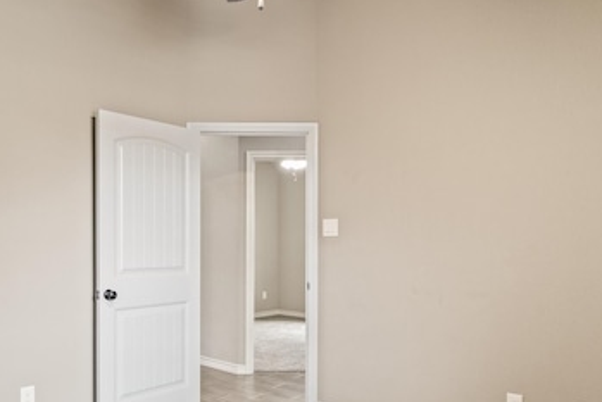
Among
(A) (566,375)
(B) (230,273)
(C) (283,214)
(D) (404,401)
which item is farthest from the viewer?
(C) (283,214)

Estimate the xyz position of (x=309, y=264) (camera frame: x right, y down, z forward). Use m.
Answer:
(0.05, 0.49, 3.82)

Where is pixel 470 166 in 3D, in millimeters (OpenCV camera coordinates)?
(981, -189, 3141)

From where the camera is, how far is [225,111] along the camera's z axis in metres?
3.79

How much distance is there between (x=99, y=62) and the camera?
3.25 m

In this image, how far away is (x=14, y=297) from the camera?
271 cm

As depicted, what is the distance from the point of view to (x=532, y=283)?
286 cm

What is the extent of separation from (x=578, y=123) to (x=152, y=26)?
2.70m

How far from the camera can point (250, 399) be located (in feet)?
12.9

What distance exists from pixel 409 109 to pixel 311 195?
0.92 m

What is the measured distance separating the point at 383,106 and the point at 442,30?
56cm

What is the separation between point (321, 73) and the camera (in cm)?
387

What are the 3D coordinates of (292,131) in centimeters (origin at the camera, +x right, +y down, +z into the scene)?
(-8, -49, 383)

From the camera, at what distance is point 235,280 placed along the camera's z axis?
4827 mm

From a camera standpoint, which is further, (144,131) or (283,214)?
(283,214)

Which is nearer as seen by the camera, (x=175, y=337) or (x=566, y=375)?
(x=566, y=375)

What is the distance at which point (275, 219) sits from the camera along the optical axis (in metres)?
8.92

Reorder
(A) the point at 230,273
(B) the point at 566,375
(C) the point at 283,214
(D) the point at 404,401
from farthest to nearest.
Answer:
(C) the point at 283,214, (A) the point at 230,273, (D) the point at 404,401, (B) the point at 566,375

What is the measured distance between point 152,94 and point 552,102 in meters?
2.46

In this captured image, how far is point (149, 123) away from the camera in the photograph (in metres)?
3.37

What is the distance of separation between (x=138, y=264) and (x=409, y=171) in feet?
6.14

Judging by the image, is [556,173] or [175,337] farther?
[175,337]

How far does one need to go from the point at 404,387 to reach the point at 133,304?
6.06ft
